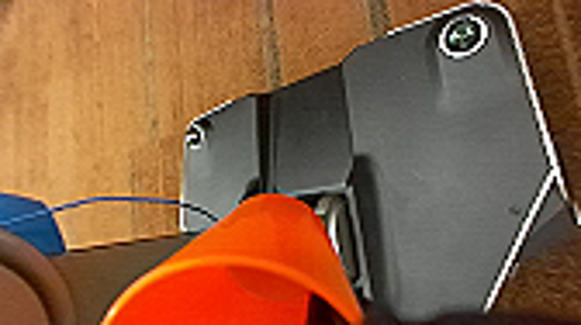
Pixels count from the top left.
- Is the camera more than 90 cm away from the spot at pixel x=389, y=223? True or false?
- false
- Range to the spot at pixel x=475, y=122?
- approx. 41.7 cm
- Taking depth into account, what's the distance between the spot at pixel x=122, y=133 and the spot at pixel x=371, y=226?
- approx. 126.0 cm
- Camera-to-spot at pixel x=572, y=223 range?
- approx. 34.9 cm
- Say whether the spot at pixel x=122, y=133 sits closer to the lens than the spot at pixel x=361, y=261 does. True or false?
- false
